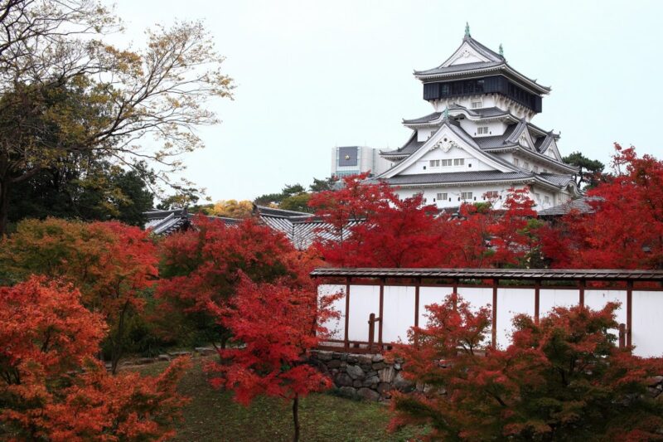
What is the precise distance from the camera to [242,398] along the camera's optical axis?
47.4 feet

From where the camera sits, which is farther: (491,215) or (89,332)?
(491,215)

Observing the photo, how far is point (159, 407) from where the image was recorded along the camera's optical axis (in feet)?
39.0

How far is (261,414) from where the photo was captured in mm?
16922

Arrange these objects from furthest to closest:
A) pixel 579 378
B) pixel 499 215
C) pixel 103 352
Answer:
pixel 499 215 > pixel 103 352 > pixel 579 378

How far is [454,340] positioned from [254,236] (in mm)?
7494

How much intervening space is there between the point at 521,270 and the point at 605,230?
20.3 ft

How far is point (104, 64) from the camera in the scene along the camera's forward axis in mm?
18562

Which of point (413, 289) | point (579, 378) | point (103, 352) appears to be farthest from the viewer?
point (103, 352)

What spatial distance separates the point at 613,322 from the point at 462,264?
1383 centimetres

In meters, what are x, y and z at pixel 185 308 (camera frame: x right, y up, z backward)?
(-3.58, -2.13, -18.41)

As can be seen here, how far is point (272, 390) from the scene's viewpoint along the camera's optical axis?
14.5 meters

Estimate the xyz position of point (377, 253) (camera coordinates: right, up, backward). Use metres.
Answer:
(1.26, -0.89, -20.61)

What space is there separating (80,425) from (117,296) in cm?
773

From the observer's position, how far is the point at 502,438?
34.2ft

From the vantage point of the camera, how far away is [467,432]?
34.6ft

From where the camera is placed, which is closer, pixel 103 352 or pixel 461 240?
pixel 103 352

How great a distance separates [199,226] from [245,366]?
5692 millimetres

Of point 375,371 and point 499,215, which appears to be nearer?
point 375,371

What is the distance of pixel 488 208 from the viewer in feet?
112

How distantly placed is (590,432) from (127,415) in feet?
22.2

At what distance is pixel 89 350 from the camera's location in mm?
12094

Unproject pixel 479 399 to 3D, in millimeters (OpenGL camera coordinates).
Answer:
(2121, -2555, -10781)
